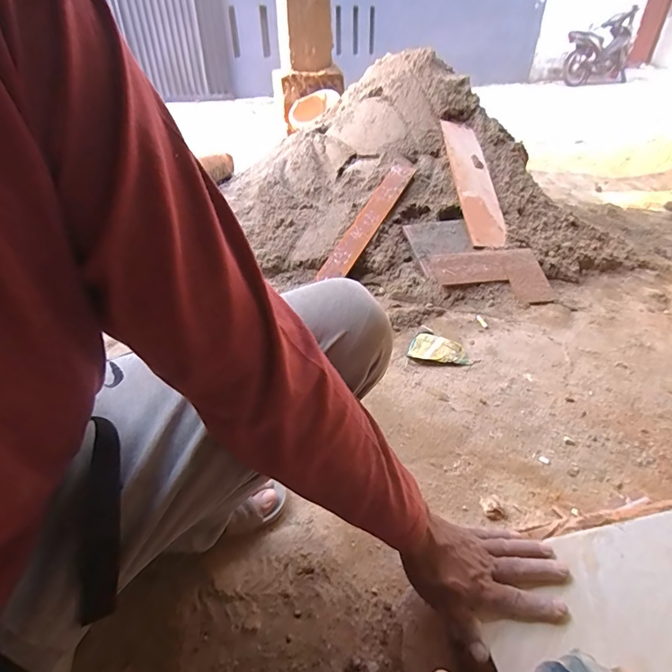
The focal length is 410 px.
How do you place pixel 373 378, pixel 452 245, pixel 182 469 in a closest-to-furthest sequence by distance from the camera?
1. pixel 182 469
2. pixel 373 378
3. pixel 452 245

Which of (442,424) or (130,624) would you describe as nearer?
(130,624)

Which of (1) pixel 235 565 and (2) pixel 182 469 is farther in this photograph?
(1) pixel 235 565

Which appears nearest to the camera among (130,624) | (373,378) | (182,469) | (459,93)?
(182,469)

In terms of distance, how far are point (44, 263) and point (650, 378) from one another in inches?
40.83

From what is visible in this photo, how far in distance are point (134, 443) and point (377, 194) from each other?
106.8cm

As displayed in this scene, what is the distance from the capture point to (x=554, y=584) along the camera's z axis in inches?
17.52

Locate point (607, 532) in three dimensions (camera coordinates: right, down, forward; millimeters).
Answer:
(327, 237, 497)

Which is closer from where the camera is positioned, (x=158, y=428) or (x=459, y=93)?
(x=158, y=428)

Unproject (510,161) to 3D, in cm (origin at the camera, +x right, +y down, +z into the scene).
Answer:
(55.6, -55.4, 131.3)

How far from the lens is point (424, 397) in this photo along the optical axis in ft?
2.543

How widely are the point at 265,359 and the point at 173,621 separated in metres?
0.437

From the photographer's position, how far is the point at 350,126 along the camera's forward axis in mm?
1503

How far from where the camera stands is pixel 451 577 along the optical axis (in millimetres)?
412

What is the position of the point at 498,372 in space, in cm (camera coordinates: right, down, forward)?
(33.0, 7.5, 83.7)

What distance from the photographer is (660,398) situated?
80.7 cm

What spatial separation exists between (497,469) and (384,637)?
302mm

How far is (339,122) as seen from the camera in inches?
61.79

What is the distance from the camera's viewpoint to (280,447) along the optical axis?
0.310 meters

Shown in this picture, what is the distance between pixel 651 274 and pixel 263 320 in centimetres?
138.1

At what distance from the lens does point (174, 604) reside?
0.521 meters

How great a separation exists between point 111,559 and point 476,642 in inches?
13.72

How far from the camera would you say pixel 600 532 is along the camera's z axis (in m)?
0.497
